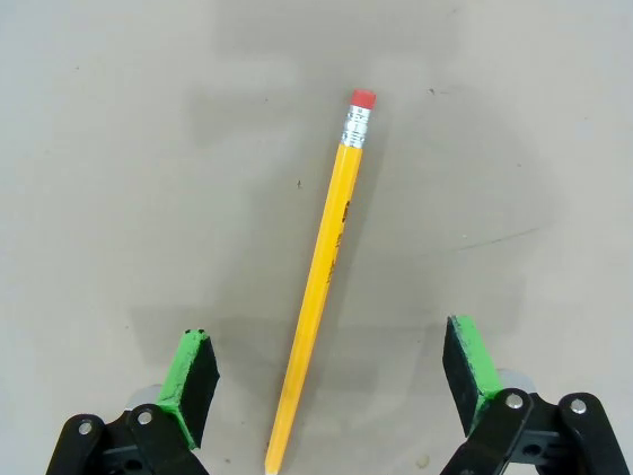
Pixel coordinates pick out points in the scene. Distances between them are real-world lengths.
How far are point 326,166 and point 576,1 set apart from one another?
111 millimetres

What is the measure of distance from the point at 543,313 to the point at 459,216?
0.06 meters

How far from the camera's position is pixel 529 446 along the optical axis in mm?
83

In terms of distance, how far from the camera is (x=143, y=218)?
0.13 m

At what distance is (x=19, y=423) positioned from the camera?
0.562 ft

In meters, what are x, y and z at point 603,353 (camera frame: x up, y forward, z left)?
(-0.058, 0.162, -0.142)

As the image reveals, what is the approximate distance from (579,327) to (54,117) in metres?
0.23

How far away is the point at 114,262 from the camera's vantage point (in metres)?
0.14

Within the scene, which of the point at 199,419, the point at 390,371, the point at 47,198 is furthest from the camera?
the point at 390,371

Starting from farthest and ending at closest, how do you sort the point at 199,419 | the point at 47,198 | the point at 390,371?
the point at 390,371, the point at 47,198, the point at 199,419

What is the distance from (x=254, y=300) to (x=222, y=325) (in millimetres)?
17

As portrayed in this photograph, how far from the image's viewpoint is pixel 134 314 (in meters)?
0.14

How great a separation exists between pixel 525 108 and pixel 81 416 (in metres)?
0.16

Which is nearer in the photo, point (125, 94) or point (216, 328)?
point (125, 94)

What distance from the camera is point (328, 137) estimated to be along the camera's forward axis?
125 mm

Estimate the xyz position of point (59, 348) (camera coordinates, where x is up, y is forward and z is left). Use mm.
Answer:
(-49, 151, 114)

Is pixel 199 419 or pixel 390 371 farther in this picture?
pixel 390 371

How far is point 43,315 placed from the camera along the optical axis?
0.14 metres

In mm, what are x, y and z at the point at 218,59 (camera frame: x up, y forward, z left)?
(55, 115, 30)

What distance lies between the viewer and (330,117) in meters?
0.12

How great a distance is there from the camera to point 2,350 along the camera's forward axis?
0.15 metres

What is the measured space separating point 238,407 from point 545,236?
0.14 metres

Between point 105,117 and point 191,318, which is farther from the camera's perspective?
point 191,318
